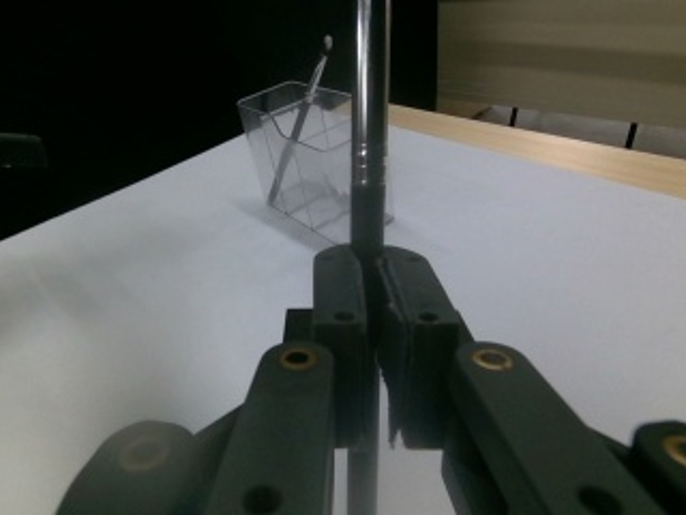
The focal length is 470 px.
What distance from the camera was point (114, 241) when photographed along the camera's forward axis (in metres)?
0.445

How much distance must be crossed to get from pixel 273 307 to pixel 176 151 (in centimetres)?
73.3

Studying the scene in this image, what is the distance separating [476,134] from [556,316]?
32.2 cm

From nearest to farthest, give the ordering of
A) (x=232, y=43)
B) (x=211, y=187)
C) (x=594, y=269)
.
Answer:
(x=594, y=269) < (x=211, y=187) < (x=232, y=43)

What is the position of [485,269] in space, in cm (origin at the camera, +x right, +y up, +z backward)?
(9.8, -0.8, -32.7)

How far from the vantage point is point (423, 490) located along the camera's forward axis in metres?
0.213

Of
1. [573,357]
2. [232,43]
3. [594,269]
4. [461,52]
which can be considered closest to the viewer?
[573,357]

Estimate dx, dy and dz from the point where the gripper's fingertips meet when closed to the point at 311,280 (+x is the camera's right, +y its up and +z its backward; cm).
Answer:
(-2.8, -1.0, -23.5)

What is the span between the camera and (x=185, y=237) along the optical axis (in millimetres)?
429

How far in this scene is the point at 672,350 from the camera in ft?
0.824

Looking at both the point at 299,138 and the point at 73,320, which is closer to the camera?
the point at 73,320

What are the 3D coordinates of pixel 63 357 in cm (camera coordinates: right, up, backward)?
(-20.0, -7.1, -32.4)

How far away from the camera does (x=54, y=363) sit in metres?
0.320

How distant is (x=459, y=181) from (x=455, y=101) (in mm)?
1450

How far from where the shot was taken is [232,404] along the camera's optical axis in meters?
0.268

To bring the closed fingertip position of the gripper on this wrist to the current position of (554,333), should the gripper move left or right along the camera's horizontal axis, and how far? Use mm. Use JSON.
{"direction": "right", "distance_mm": 117}

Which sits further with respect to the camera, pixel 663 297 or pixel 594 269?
pixel 594 269

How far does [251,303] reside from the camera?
33.7 centimetres

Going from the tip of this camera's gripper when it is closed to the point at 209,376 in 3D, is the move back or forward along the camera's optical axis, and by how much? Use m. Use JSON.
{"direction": "forward", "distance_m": 0.175}

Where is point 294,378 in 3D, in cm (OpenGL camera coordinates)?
(-0.6, -1.6, -6.2)

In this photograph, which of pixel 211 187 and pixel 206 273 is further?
pixel 211 187

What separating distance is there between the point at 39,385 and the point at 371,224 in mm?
316

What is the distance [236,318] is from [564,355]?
20.8cm

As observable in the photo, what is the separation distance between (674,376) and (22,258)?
0.531 meters

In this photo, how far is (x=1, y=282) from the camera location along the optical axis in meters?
0.420

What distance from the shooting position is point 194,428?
25.9 centimetres

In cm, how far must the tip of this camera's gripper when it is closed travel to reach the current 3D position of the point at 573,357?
19.5
